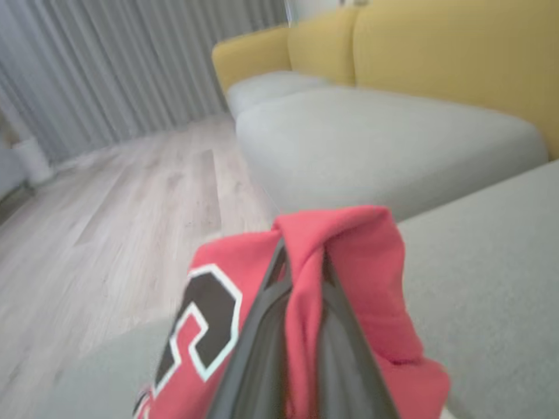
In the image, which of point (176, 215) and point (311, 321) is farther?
point (176, 215)

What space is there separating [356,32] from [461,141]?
105.2cm

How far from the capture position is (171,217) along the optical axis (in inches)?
55.95

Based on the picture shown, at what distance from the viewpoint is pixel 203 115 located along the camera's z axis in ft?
11.344

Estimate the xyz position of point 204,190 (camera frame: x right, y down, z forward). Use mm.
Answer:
(-409, -106, 1594)

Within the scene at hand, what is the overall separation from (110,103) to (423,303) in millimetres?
3740

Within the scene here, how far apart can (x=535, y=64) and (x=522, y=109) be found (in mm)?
104

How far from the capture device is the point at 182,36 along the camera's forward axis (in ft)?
10.091

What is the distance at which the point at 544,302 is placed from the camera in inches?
8.51

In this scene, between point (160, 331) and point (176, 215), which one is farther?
point (176, 215)

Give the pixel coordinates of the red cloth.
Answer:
[345,273]

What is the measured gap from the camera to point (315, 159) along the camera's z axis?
679 mm

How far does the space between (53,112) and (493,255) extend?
3.980 metres

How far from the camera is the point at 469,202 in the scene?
38.6 cm

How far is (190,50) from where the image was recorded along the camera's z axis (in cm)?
314.5

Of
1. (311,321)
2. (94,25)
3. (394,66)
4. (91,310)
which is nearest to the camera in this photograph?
(311,321)

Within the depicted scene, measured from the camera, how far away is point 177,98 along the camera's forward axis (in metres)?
3.322

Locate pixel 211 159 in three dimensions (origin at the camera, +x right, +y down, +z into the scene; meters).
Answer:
(-0.475, -0.350, 2.032)
